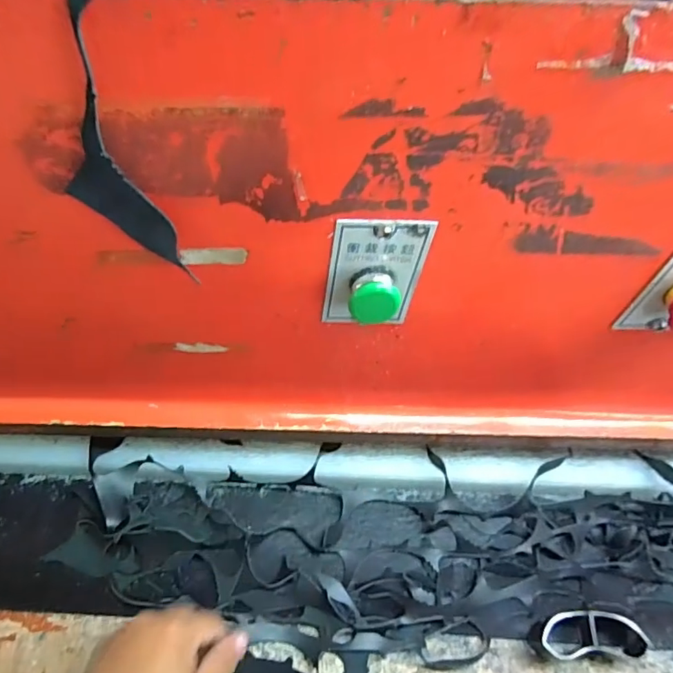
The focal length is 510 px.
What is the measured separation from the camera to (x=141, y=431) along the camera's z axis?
1.507 feet

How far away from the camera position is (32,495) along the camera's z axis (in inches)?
18.41

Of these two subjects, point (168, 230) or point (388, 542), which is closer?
point (168, 230)

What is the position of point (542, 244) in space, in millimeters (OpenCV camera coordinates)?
(124, -53, 344)

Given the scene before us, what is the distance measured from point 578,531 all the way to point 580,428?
10.3cm

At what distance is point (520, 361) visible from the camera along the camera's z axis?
0.432 m

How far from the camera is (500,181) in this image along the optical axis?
307 millimetres

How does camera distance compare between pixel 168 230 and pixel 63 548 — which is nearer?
pixel 168 230

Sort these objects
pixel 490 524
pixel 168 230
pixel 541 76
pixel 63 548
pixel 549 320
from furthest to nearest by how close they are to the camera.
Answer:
pixel 490 524
pixel 63 548
pixel 549 320
pixel 168 230
pixel 541 76

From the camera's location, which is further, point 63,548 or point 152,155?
point 63,548

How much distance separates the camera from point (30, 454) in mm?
474

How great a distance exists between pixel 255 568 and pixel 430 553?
6.68 inches

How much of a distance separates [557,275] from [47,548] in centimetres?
48.7

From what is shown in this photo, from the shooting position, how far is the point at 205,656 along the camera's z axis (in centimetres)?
32.3

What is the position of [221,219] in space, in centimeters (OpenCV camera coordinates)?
(-7.1, -6.9, 30.9)

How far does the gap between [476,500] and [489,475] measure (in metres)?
0.035

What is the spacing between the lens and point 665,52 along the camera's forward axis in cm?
26.4

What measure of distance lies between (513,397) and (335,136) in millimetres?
310

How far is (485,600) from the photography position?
17.81 inches

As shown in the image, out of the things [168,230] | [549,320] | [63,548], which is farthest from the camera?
[63,548]

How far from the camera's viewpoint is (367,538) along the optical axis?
1.609 ft

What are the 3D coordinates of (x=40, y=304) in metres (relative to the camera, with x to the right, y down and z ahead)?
(-0.214, -0.023, 0.344)

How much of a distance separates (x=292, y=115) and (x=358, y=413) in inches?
11.18
